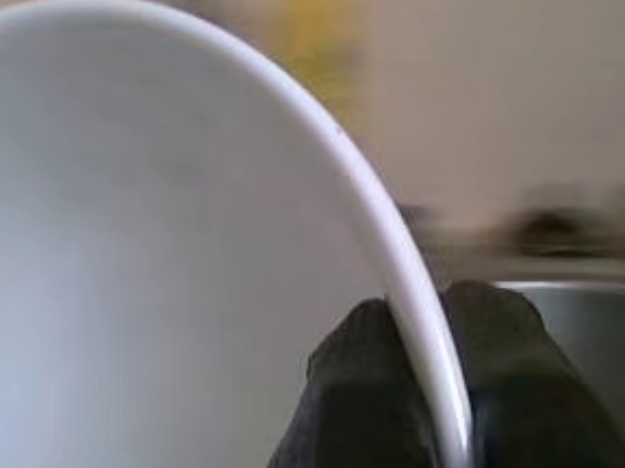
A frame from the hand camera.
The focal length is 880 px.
1. What distance is there between the point at (83, 144) and the bowl at (27, 410) in centimeters? Just the number.
4.8
2. Estimate how far from the lens the bowl at (27, 410) is. Measure in centimeters. Just the number.
14.8
3. Is the camera closer to the point at (37, 57) than to the point at (474, 297)? True or false?
false
4. What's the depth to the point at (83, 144) in centimeters? Just the number.
13.2
